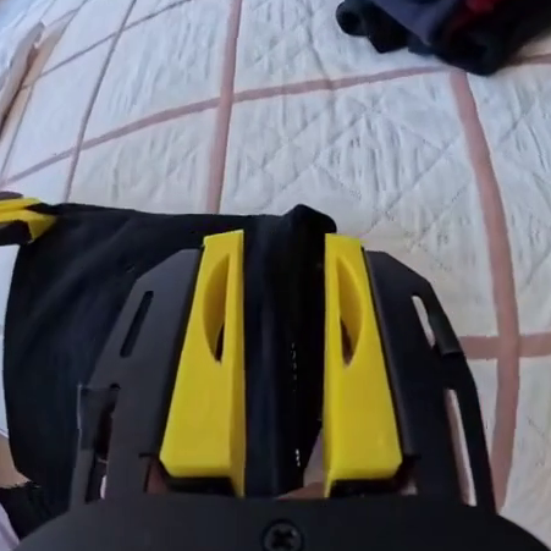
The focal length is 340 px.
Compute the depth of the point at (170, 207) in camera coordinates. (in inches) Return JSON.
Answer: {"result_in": 10.2}
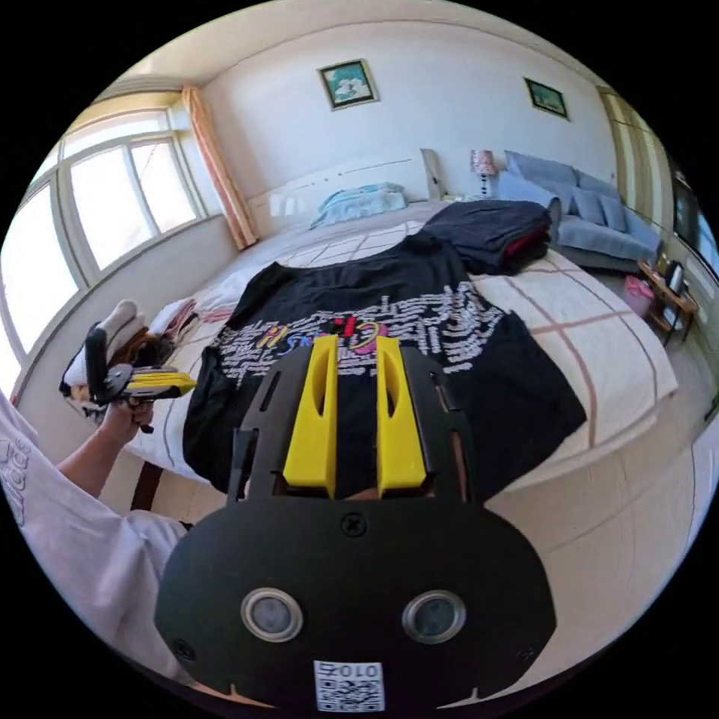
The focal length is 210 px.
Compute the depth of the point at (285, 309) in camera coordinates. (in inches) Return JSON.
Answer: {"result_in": 19.1}
